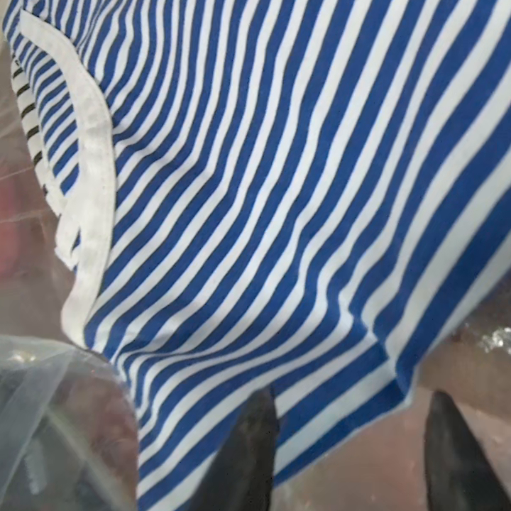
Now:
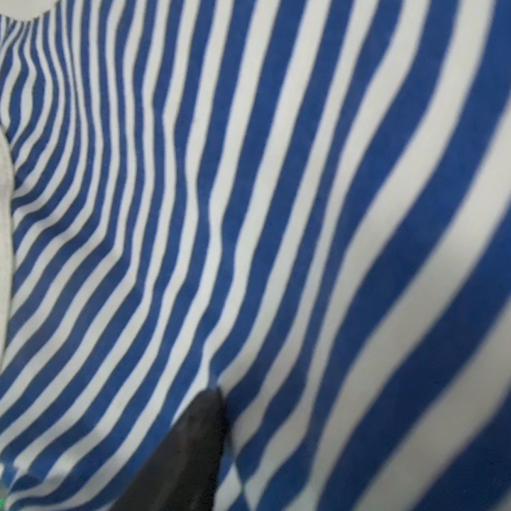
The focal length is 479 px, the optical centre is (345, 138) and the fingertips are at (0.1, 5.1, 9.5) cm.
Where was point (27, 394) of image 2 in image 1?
[132, 280]
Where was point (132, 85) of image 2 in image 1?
[239, 42]
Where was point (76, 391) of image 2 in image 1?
[176, 275]
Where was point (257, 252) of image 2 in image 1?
[349, 145]
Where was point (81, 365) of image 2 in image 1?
[180, 256]
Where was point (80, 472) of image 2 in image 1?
[184, 330]
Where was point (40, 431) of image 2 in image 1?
[147, 306]
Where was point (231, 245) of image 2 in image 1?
[325, 145]
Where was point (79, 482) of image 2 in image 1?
[183, 337]
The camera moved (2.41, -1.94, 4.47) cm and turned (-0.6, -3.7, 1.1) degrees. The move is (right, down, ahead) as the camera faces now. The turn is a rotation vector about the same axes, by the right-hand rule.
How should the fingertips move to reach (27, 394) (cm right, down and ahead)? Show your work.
Match in image 1: (132, 280)
Lens distortion: small
Without the rotation = (132, 280) rotated by (0.6, 3.7, -1.1) degrees = (171, 275)
Disparity in x = 171 − 27 = 144 px
Pixels from centre = 171 − 345 = -174 px
Depth = (focal length × move right − pixels from centre × move ahead) / disparity = (479 × 2.41 − (-174) × 4.47) / 144 = (1154.39 − (-777.78)) / 144 = 1932.17 / 144 = 13.4 cm
Right of the camera ≈ -8.9 cm
Down from the camera ≈ 6.7 cm
Offset = (right, down, depth) − fingertips = (-8.9, 6.7, 13.4) − (0.1, 5.1, 9.5) = (-9.0, 1.6, 3.9) cm
Between the fingers? no
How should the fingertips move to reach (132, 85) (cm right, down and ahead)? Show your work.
Match in image 1: (239, 42)
Lens distortion: small
Without the rotation = (239, 42) rotated by (0.6, 3.7, -1.1) degrees = (269, 40)
Disparity in x = 269 − 132 = 137 px
Pixels from centre = 269 − 345 = -76 px
Depth = (focal length × move right − pixels from centre × move ahead) / disparity = (479 × 2.41 − (-76) × 4.47) / 137 = (1154.39 − (-339.72)) / 137 = 1494.11 / 137 = 10.9 cm
Right of the camera = (x − centre x) × depth / focal length = (132 − 345) × 10.9 / 479 = -4.8 cm
Down from the camera = (y − centre y) × depth / focal length = (85 − 138) × 10.9 / 479 = -1.2 cm
Offset = (right, down, depth) − fingertips = (-4.8, -1.2, 10.9) − (0.1, 5.1, 9.5) = (-4.9, -6.3, 1.4) cm
Between the fingers? no
